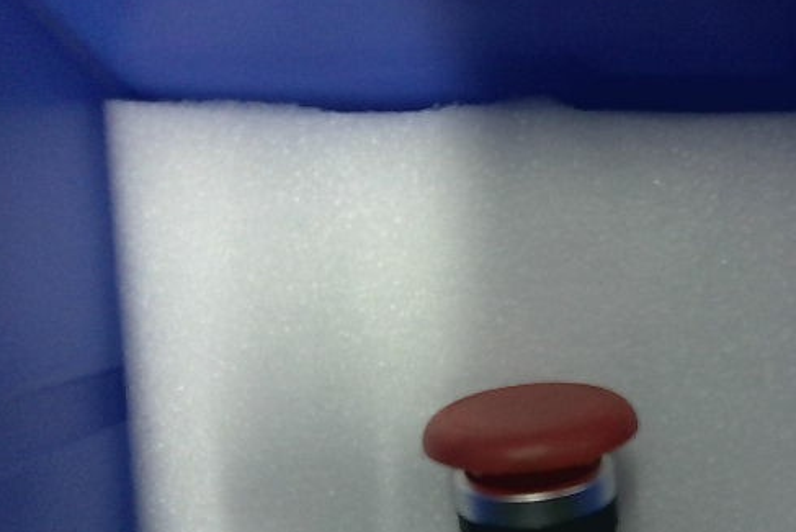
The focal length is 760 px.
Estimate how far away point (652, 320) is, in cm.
15.6
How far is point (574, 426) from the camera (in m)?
0.128
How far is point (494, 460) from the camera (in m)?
0.126
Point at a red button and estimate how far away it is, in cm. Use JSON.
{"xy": [546, 428], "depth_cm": 12.8}
